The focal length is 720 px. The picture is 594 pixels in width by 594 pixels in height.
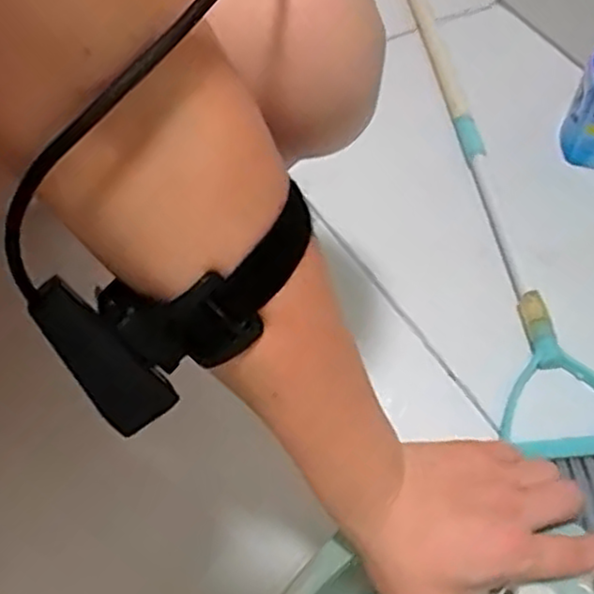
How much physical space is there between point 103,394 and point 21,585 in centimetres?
21.5

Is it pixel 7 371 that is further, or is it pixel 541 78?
pixel 541 78

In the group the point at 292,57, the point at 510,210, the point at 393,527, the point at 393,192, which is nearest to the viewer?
the point at 292,57

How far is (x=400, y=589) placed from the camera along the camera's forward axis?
1.124 feet

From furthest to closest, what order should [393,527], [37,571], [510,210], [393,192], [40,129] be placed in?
[510,210] → [393,192] → [37,571] → [393,527] → [40,129]

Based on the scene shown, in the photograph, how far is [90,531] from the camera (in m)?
0.466

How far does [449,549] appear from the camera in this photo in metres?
0.341

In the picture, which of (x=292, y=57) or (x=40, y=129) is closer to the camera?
(x=40, y=129)

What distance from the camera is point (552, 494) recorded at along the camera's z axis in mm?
372

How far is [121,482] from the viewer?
1.543 feet

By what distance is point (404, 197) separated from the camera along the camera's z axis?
79.0 cm

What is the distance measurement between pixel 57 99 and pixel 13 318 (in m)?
0.264

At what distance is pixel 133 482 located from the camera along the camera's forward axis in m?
0.470

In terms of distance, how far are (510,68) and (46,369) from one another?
0.688 metres

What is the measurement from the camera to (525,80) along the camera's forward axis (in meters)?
0.874

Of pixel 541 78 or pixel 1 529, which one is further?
pixel 541 78

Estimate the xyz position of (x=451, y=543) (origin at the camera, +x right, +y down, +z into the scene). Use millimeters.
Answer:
(76, 121, 341)

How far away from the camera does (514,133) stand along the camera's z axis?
3.054 ft

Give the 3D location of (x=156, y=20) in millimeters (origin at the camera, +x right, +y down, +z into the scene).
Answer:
(-43, -86, 231)

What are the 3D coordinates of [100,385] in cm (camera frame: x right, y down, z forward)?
(-8.1, 3.7, 31.0)

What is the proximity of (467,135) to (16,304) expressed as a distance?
0.446 meters

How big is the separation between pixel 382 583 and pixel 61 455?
9.12 inches

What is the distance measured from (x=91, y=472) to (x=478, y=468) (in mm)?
247
